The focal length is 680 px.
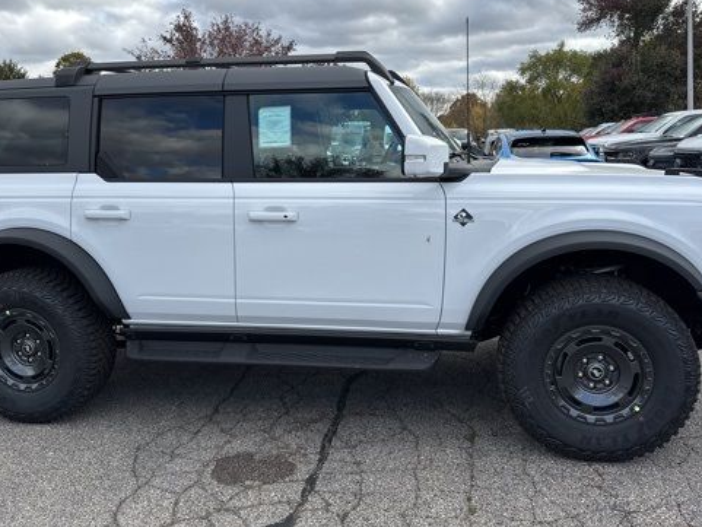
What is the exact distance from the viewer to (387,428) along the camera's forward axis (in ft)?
12.1

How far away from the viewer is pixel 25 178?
367cm

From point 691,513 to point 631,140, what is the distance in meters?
12.6

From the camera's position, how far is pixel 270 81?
3447 mm

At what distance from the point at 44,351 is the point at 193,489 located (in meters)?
1.31

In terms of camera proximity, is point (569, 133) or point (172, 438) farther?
point (569, 133)

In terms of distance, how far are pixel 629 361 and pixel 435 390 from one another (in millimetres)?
1289

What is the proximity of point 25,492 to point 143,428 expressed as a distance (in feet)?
2.43

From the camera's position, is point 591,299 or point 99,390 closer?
point 591,299

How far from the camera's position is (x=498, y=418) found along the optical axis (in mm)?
3794

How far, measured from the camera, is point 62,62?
165 ft

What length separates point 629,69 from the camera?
32649mm

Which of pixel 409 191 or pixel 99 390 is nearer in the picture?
pixel 409 191

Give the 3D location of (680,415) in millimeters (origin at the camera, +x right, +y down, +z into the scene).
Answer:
(1529, 702, 3193)

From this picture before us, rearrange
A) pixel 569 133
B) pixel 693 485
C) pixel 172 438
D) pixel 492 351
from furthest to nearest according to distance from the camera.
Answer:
pixel 569 133, pixel 492 351, pixel 172 438, pixel 693 485

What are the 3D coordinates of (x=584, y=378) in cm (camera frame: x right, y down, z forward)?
(113, 55, 330)

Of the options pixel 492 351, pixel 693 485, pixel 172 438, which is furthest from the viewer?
pixel 492 351

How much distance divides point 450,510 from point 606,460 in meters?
0.87

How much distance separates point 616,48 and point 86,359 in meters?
35.3

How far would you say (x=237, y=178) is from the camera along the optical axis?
346cm

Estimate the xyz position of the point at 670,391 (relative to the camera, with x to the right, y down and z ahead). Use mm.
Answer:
(1473, 590, 3169)

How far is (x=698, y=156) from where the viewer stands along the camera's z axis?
28.6 feet

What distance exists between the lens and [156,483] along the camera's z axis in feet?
10.4
